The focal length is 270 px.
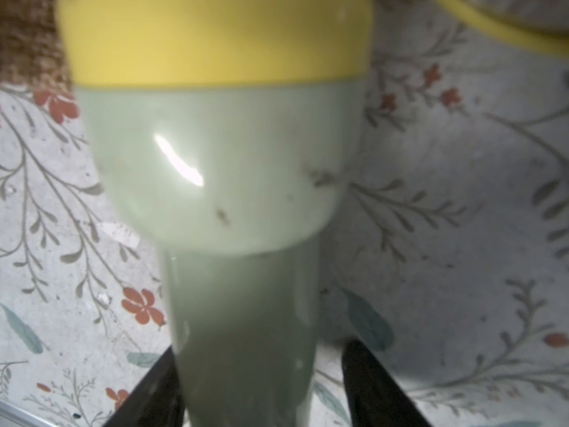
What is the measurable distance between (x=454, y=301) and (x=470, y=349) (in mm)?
18

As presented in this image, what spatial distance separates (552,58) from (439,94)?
0.069 feet

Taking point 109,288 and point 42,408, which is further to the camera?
point 42,408

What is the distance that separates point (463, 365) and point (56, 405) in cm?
19.7

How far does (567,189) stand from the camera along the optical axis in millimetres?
68

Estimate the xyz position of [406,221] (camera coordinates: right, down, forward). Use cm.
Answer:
(3.3, 0.2, 7.7)

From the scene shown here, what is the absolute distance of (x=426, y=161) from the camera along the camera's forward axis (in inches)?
2.76

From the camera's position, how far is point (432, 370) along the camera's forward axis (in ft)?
0.314

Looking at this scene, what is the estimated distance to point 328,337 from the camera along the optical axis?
0.318 feet

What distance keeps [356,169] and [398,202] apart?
14mm

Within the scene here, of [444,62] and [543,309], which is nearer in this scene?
[444,62]

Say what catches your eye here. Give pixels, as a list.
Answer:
- pale green flashlight (221, 164)

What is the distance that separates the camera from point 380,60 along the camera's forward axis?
6.3 centimetres

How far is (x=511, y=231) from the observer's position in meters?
0.074

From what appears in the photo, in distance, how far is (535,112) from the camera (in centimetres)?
6.3

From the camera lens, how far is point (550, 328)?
8.3cm

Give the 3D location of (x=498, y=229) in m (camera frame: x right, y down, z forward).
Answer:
(0.055, 0.004, 0.074)

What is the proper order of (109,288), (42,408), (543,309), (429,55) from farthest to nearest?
(42,408) > (109,288) > (543,309) > (429,55)
